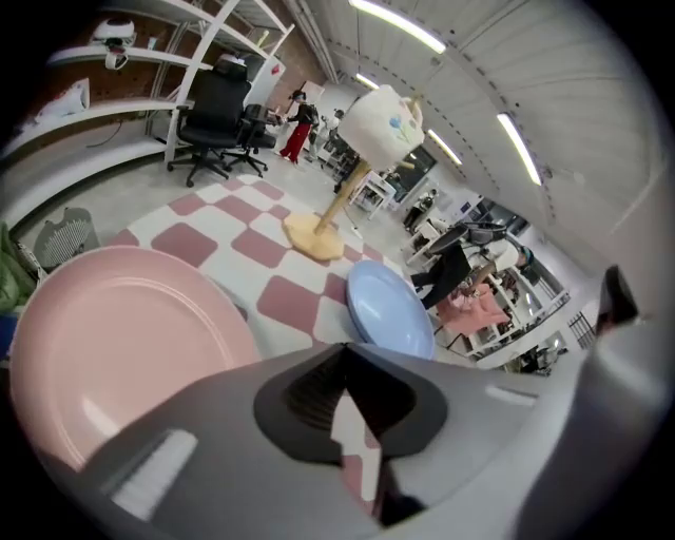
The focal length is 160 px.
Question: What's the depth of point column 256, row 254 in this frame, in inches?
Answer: roughly 9.1 inches

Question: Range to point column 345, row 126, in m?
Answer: roughly 0.161 meters

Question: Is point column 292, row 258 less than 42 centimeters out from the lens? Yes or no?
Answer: yes

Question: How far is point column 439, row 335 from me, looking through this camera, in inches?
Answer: roughly 69.0 inches

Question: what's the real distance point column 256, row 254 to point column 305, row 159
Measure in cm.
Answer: roughly 448.8 centimeters

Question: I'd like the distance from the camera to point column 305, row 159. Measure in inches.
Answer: roughly 143.3 inches

